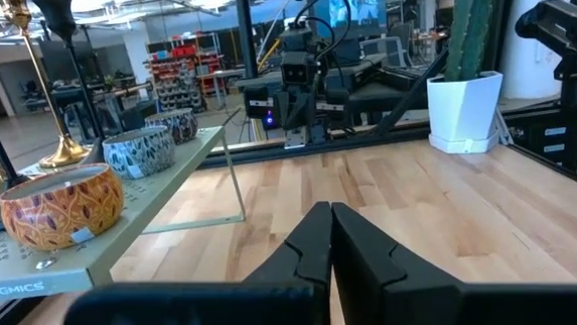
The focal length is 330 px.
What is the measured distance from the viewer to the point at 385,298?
0.185 ft

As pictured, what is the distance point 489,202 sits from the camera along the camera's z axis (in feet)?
1.506

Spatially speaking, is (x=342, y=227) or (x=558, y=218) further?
(x=558, y=218)

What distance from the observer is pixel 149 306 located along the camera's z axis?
0.036m

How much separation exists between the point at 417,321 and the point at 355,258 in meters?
0.029

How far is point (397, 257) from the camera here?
68 mm

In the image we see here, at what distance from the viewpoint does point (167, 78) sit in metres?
3.541

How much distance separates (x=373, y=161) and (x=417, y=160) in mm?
82

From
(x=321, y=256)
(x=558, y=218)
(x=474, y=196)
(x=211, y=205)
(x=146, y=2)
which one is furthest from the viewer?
(x=146, y=2)

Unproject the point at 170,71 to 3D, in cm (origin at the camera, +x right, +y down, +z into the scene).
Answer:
(-126.7, -98.4, 354.1)

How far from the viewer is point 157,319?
3.7 centimetres

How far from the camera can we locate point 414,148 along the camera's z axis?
2.158ft

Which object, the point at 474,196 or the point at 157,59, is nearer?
the point at 474,196

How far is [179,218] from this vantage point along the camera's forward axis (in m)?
0.556

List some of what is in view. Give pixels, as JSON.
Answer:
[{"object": "gold holder", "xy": [64, 151]}]

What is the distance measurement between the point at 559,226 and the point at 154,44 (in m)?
3.922

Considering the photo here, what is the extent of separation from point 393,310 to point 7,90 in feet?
14.184

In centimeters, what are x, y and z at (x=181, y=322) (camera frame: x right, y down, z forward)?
(-1.2, 1.8, 3.7)
